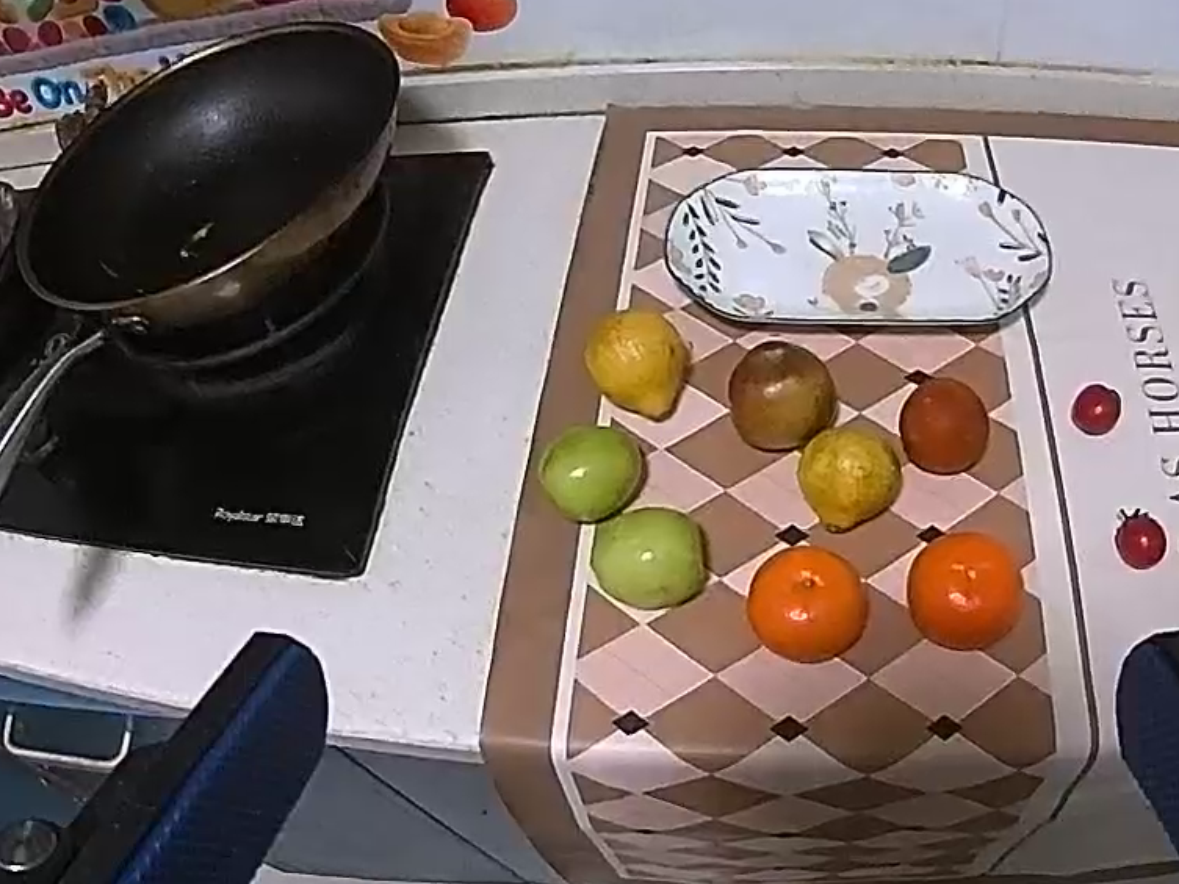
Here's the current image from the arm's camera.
Q: Real-world size check: the plate seen at column 760, row 244 or the green fruit seen at column 595, row 470, which is smaller?
1: the plate
2: the green fruit
A: 2: the green fruit
Q: Which way along the image's horizontal axis does the black wok need to go to meet the green fruit seen at column 595, row 470? Choose left or right.
1: right
2: left
A: 1: right
Q: in the image, relative to the green fruit seen at column 595, row 470, is the small orange seen at column 804, row 596 left or right?
1: right
2: left
A: 1: right
Q: Is the small orange seen at column 804, row 596 more than 1.1 inches in width?
1: Yes
2: No
A: 1: Yes
Q: Relative to the black wok, tell me if the plate seen at column 760, row 244 is right or left in the image.
1: left
2: right
A: 2: right
Q: If you start at the plate seen at column 760, row 244 and move toward the small orange seen at column 804, row 596 in the picture, do you go down or up?
1: up
2: down
A: 2: down
Q: On screen, must the small orange seen at column 804, row 596 move down or up to reach the black wok?
1: down
2: up
A: 2: up
Q: Depth from the camera, the plate seen at column 760, row 244 as reference: is the small orange seen at column 804, row 596 closer or farther?
1: closer
2: farther
A: 1: closer
